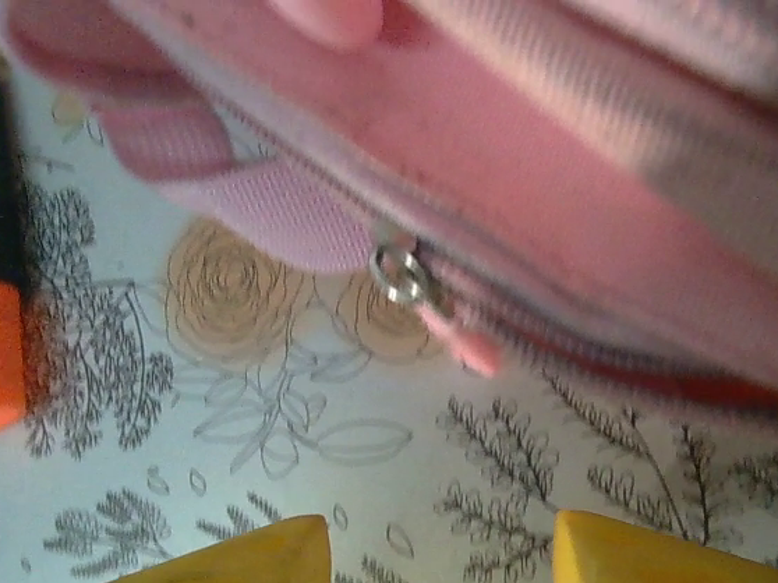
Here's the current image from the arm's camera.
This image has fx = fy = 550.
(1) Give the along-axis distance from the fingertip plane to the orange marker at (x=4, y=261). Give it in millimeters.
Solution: 62mm
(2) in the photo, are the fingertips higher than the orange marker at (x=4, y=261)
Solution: no
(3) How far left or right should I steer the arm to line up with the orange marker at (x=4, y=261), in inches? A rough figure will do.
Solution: left by 4in
